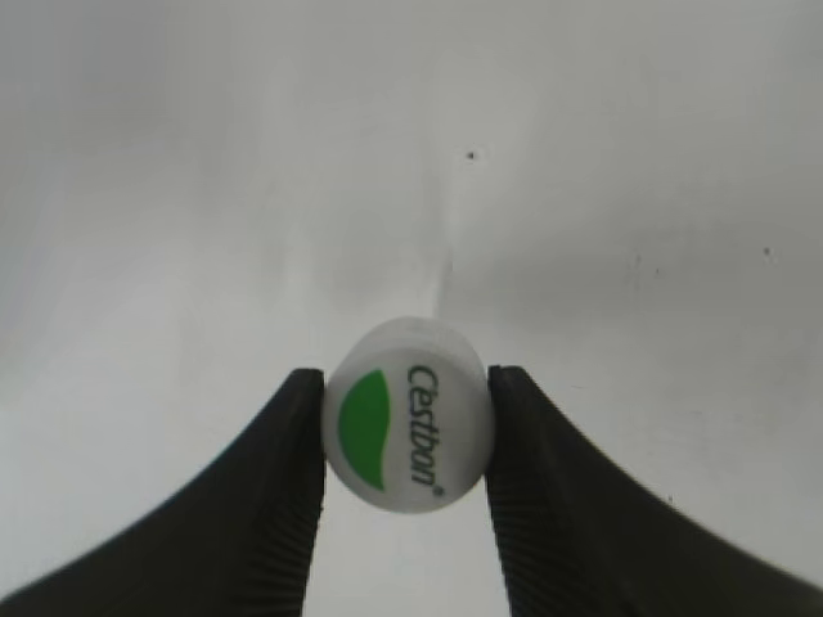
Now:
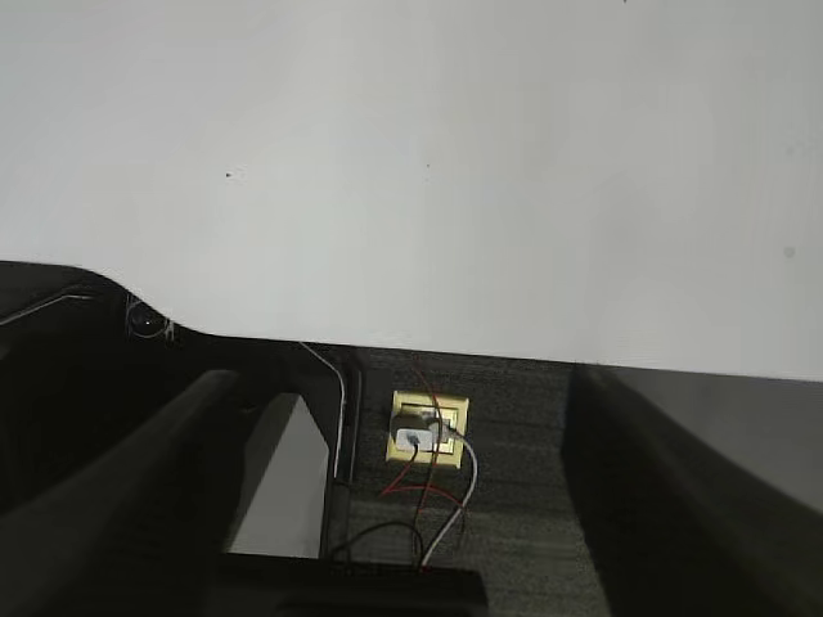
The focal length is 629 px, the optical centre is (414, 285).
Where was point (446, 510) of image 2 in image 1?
out of view
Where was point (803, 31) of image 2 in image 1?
out of view
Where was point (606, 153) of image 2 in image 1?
out of view
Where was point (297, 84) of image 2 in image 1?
out of view
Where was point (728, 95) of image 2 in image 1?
out of view
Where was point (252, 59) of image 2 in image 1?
out of view
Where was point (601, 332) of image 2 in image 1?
out of view
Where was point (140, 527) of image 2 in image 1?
on the gripper
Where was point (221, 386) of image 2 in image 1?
on the gripper
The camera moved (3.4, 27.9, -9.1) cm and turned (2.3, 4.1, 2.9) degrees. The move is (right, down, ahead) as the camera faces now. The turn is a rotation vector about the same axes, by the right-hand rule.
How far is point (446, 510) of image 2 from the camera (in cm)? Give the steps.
In image 1: out of view, so can't triangulate
Depth ≈ 132.6 cm
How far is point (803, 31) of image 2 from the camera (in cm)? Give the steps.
In image 1: out of view, so can't triangulate
Depth ≈ 25.9 cm
